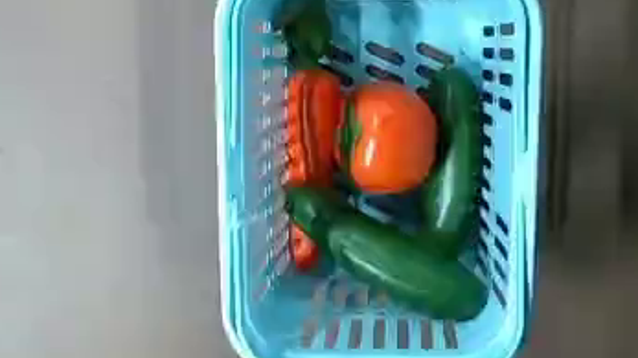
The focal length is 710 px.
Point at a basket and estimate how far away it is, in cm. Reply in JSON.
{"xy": [412, 10], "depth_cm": 57.3}
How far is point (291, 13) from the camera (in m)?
0.532
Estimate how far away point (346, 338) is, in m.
0.492
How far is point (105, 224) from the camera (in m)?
0.603
